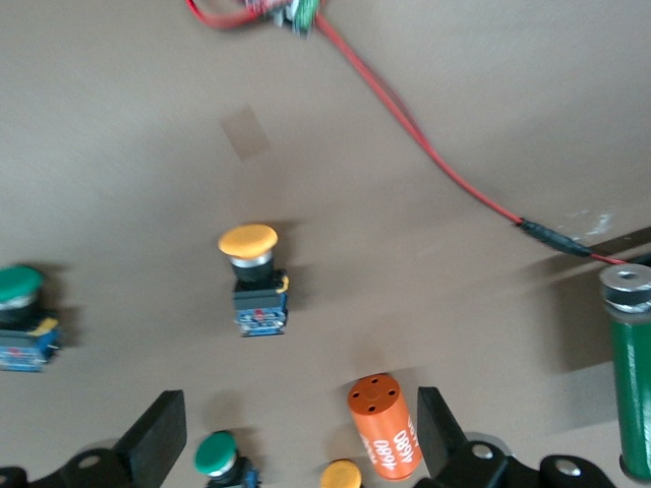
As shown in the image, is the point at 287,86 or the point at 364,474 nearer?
the point at 287,86

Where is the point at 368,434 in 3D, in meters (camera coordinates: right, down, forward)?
(0.032, 0.150, 0.316)

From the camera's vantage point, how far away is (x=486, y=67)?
242 mm

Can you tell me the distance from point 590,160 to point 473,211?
0.273 feet

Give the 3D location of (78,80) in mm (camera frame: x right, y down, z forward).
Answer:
(-158, -106, 247)

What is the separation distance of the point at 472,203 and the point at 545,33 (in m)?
0.11

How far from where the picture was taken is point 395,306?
1.027 ft

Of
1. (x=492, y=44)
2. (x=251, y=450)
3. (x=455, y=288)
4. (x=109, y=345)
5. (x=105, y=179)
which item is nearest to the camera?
(x=492, y=44)

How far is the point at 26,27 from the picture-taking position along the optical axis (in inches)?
9.27

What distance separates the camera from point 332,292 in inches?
12.14

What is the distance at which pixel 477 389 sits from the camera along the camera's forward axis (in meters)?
0.35

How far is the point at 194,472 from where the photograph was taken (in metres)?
0.39

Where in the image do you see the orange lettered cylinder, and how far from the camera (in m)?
(385, 438), 0.313 m

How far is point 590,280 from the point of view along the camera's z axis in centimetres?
30.1

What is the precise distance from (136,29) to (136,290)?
0.602 feet

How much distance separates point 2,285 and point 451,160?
32.7cm

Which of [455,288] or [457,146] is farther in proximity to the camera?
[455,288]

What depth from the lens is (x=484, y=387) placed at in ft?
1.13
